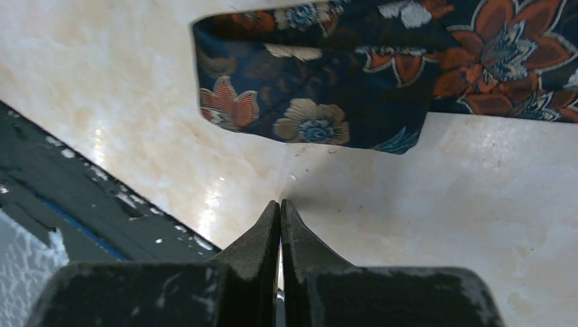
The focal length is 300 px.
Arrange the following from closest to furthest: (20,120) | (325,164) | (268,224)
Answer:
1. (268,224)
2. (325,164)
3. (20,120)

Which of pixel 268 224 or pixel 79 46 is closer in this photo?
pixel 268 224

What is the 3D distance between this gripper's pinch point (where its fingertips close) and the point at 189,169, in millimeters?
62

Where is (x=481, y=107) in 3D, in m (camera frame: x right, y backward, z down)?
(0.065, -0.098, -0.019)

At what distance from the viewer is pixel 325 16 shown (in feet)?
0.361

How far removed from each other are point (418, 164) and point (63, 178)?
0.825 feet

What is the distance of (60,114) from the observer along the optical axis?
0.672ft

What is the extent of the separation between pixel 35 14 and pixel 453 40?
0.234 m

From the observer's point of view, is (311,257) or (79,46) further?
(79,46)

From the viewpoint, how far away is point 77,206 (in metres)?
0.231

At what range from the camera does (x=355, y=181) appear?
0.439 feet

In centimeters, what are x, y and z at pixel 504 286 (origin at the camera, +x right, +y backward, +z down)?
(9.1, -12.2, 5.1)

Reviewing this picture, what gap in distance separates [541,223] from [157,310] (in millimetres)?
135

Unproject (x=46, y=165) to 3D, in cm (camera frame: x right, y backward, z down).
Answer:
(-19.2, -23.0, 0.0)

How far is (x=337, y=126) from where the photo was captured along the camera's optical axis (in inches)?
4.04

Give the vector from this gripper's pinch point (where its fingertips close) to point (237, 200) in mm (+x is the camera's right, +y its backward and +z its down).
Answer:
(-25, -16, -1)

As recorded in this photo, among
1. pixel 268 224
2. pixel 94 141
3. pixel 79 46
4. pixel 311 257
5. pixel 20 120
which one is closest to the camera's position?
pixel 311 257

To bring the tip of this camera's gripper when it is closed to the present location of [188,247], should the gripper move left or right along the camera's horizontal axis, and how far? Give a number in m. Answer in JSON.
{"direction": "left", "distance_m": 0.062}

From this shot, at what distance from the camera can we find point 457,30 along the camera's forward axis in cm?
9.1

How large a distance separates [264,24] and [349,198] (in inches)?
3.27

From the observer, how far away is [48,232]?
253 millimetres

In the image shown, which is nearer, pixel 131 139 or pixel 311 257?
pixel 311 257

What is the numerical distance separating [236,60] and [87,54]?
0.130 m

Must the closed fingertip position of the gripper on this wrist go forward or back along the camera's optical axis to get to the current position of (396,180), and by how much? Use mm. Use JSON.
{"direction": "back", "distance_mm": 23}

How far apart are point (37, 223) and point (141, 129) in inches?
6.60

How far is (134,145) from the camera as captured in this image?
18.4 cm

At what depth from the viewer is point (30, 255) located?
11.18 inches
